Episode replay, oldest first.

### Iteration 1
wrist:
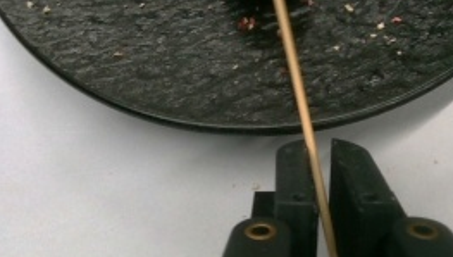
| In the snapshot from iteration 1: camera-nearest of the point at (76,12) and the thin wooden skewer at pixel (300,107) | The thin wooden skewer at pixel (300,107) |

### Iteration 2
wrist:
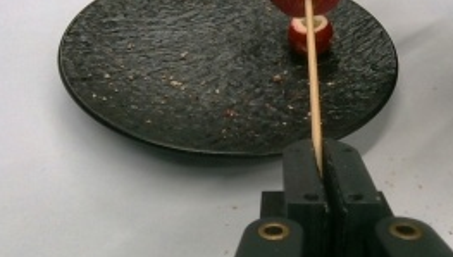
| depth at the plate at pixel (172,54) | 10 inches |

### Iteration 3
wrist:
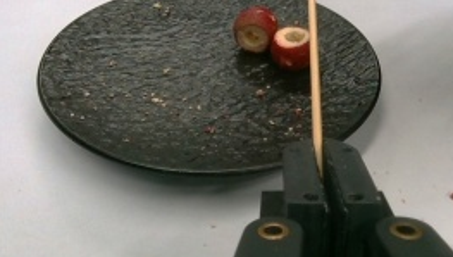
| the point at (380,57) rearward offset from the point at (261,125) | 3 inches |
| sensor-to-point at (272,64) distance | 10 inches |
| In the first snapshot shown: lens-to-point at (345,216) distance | 3 inches |
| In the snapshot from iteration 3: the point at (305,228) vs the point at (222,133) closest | The point at (305,228) |
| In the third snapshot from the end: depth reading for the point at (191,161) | 5 inches |
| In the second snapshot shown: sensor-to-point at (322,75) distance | 9 inches |
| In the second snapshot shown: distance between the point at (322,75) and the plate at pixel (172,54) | 4 inches |
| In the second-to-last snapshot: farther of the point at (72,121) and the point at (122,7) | The point at (122,7) |
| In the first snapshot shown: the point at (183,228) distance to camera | 5 inches |
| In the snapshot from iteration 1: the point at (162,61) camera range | 5 inches |
